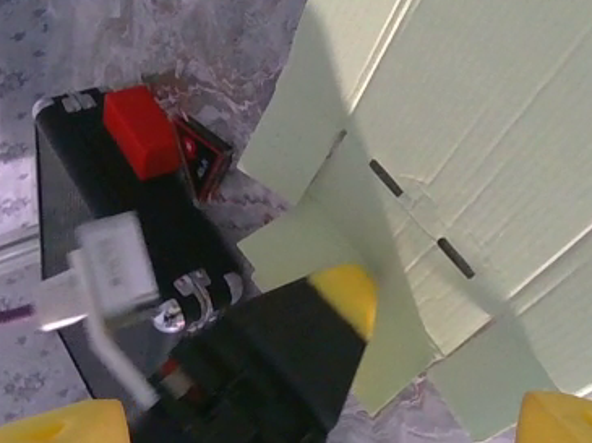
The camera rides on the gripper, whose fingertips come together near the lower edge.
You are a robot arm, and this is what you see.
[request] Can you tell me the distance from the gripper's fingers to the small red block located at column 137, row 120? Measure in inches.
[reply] 14.5 inches
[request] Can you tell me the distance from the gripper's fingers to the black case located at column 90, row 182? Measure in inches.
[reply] 14.5 inches
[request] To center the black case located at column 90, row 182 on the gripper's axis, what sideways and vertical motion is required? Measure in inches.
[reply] 6.0 inches left; 4.2 inches down
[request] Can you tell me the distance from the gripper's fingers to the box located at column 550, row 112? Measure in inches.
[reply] 5.9 inches
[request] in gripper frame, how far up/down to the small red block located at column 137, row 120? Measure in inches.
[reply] 2.8 inches down
